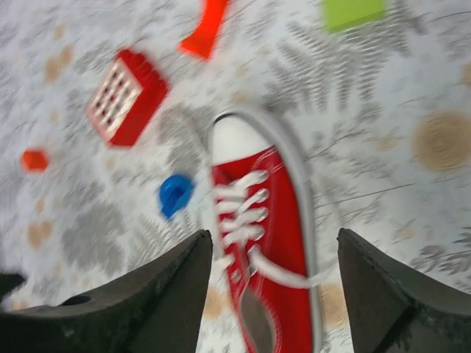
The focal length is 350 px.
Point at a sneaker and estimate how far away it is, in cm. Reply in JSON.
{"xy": [259, 170], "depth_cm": 29.6}
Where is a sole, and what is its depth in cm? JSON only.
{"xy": [276, 131], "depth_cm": 30.5}
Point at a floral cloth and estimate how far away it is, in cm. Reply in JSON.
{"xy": [442, 103], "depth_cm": 26.2}
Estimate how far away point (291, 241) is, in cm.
29.2
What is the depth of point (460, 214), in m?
0.263
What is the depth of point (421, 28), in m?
0.265
